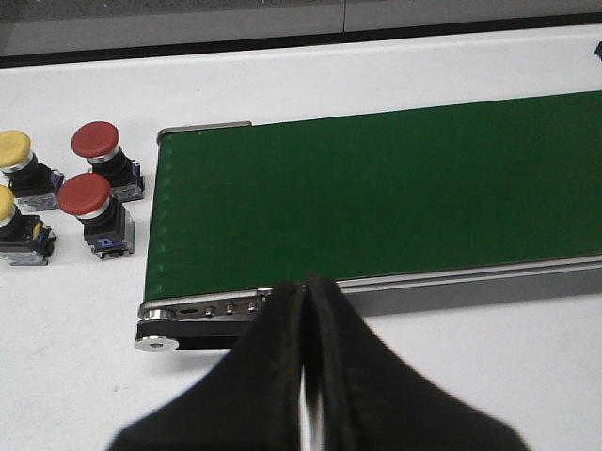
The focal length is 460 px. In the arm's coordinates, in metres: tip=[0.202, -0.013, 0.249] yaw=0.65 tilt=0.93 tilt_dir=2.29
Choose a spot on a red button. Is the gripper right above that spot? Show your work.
Red button: pixel (95, 140)
Going straight down, the gripper lands at: (322, 446)
Error right in the image ~ -0.179 m
Error up in the image ~ 0.213 m
Image right, in the arm's axes = (cos(yaw), sin(yaw)) = (cos(0.65), sin(0.65)) = (0.796, 0.605)
Image up, in the arm's axes = (-sin(yaw), cos(yaw)) = (-0.605, 0.796)
Move = error right * image right + error up * image up = -0.179 * (0.796, 0.605) + 0.213 * (-0.605, 0.796) = (-0.271, 0.061) m
Target = tip + move = (0.202, -0.013) + (-0.271, 0.061) = (-0.069, 0.048) m
Length of the move = sqrt((-0.271)**2 + 0.061**2) = 0.278 m
Lined up (within 0.02 m)? 0.278 >= 0.02, so no
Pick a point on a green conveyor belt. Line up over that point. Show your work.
Green conveyor belt: pixel (485, 183)
Going straight down, the gripper lands at: (322, 446)
Error right in the image ~ 0.127 m
Error up in the image ~ 0.170 m
Image right, in the arm's axes = (cos(yaw), sin(yaw)) = (cos(0.65), sin(0.65)) = (0.796, 0.605)
Image up, in the arm's axes = (-sin(yaw), cos(yaw)) = (-0.605, 0.796)
Move = error right * image right + error up * image up = 0.127 * (0.796, 0.605) + 0.170 * (-0.605, 0.796) = (-0.002, 0.212) m
Target = tip + move = (0.202, -0.013) + (-0.002, 0.212) = (0.200, 0.199) m
Length of the move = sqrt((-0.002)**2 + 0.212**2) = 0.212 m
Lined up before the move (within 0.02 m)? 0.212 >= 0.02, so no
